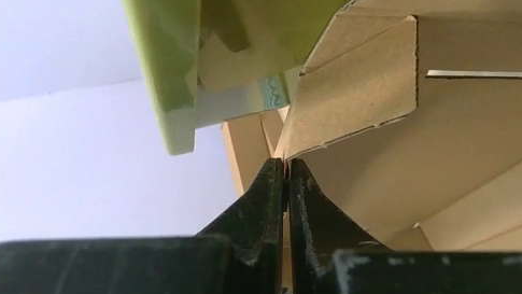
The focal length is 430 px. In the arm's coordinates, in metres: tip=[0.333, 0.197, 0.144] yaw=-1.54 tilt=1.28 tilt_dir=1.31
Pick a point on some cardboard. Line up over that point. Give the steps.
Cardboard: pixel (456, 116)
Spot straight below the gripper: (515, 121)
Gap right in the image ≈ -0.005 m
Gap up in the image ≈ 0.005 m
Image right, in the arm's axes = (cos(yaw), sin(yaw)) = (cos(-1.54), sin(-1.54)) = (0.031, -1.000)
Image up, in the arm's axes = (-sin(yaw), cos(yaw)) = (1.000, 0.031)
Move = gap right × image right + gap up × image up = -0.005 × (0.031, -1.000) + 0.005 × (1.000, 0.031) = (0.005, 0.005) m
Goal = tip + move = (0.333, 0.197) + (0.005, 0.005) = (0.338, 0.202) m
Length of the move = √(0.005² + 0.005²) = 0.007 m
Lined up before moving (within 0.02 m)? 0.007 < 0.02, so yes
